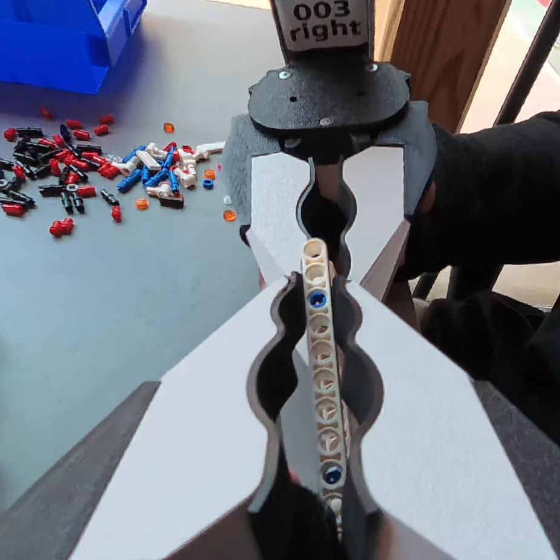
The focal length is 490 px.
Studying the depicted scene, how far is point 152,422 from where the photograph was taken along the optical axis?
8.6cm

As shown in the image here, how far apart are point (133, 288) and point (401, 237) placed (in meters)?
0.176

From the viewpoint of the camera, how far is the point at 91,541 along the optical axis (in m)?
0.065

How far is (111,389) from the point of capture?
24.7 cm

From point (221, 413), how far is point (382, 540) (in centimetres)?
3.6

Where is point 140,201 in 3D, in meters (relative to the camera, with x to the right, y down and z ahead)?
(-0.091, -0.048, 0.346)

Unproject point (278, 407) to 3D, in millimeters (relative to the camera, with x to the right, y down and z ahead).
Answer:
(0, 29, 105)

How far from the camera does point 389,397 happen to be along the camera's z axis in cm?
8.8

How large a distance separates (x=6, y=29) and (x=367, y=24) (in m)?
0.303

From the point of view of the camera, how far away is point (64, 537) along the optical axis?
6.6cm

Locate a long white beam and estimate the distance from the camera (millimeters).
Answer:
(324, 379), 127 millimeters

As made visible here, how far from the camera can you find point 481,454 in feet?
0.244

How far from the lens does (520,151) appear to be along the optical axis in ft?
1.196

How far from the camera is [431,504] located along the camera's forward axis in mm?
66
